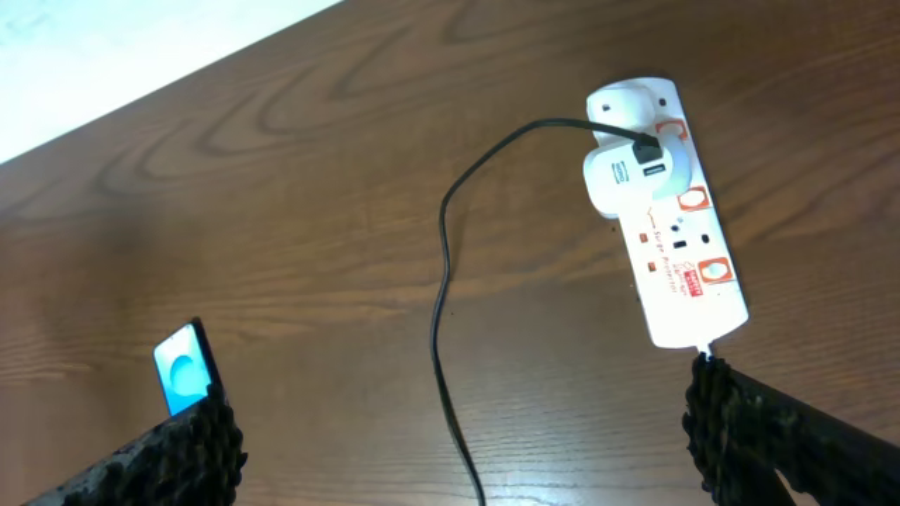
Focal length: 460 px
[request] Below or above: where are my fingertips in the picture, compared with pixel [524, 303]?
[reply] below
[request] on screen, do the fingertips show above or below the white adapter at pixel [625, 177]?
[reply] below
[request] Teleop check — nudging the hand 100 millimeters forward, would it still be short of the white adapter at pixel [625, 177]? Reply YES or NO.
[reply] YES
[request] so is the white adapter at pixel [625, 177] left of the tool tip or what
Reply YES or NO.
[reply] NO
